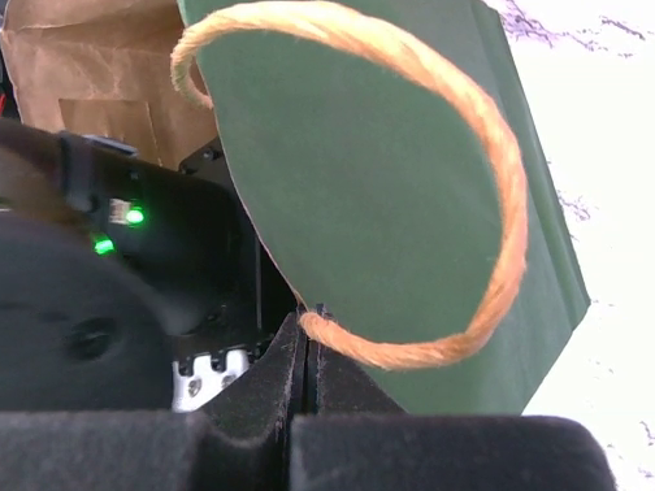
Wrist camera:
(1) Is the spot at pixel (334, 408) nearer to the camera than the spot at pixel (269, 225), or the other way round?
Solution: the spot at pixel (334, 408)
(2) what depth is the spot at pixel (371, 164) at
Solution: 169 millimetres
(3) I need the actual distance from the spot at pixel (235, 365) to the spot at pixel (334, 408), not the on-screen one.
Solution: 94 millimetres
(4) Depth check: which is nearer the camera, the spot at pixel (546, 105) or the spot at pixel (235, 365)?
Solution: the spot at pixel (235, 365)
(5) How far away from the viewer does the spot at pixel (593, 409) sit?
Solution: 370 millimetres
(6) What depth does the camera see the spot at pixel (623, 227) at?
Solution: 349 millimetres
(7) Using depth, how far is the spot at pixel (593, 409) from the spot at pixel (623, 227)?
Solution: 136 millimetres
